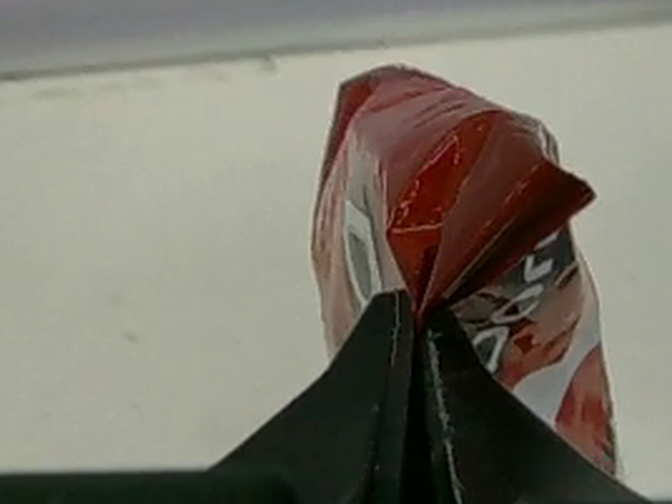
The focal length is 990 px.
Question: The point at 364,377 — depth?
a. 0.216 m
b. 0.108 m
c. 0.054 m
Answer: b

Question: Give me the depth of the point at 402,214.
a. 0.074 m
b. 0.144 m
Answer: b

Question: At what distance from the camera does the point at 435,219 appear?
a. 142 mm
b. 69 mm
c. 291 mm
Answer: a

